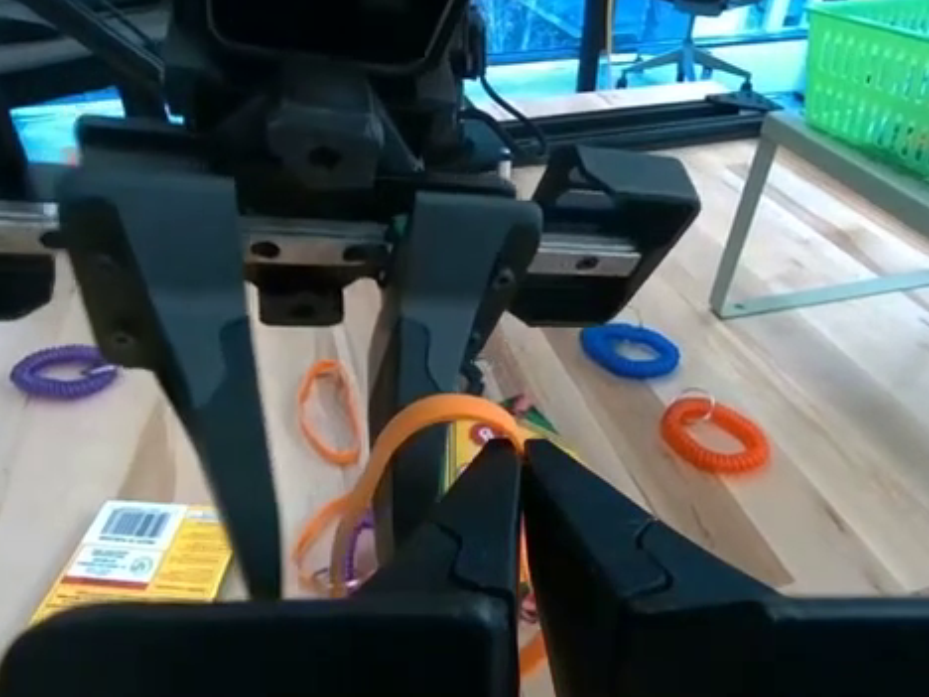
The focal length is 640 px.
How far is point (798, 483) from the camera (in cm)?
32.6
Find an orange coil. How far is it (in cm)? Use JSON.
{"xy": [687, 412], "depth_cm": 35.8}
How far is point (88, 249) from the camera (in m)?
0.12
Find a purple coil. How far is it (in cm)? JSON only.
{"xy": [74, 354], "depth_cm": 39.4}
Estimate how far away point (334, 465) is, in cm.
33.6
